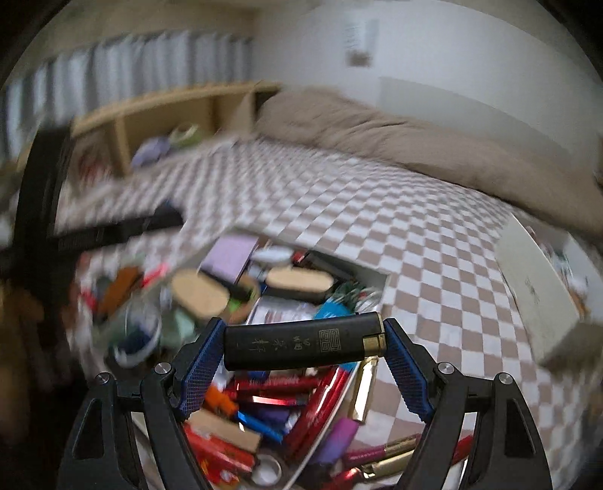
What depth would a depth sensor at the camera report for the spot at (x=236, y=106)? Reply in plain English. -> Along the camera's viewing axis, the spot at (x=236, y=106) is 100.2 cm out.
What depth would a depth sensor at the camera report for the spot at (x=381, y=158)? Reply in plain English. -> Along the camera's viewing axis, the spot at (x=381, y=158) is 85.2 cm out.
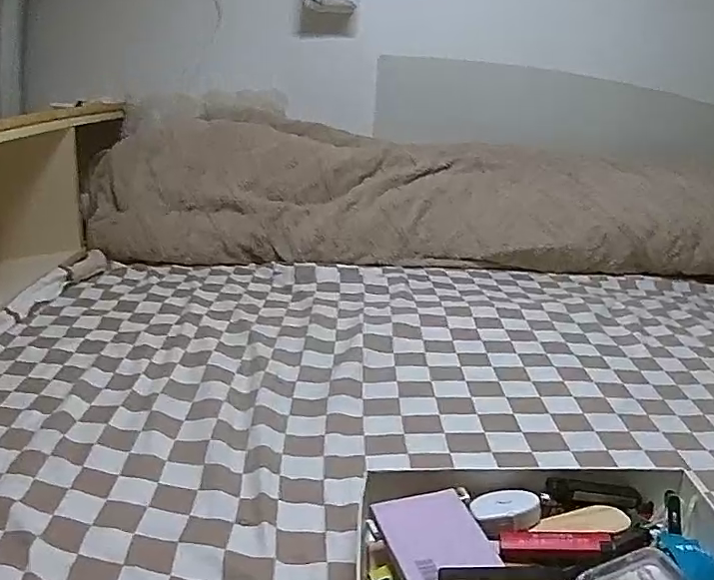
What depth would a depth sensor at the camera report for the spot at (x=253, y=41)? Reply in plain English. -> Along the camera's viewing axis, the spot at (x=253, y=41) is 133.9 cm out.
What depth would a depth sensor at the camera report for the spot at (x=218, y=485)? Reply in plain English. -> Along the camera's viewing axis, the spot at (x=218, y=485) is 50.5 cm out.
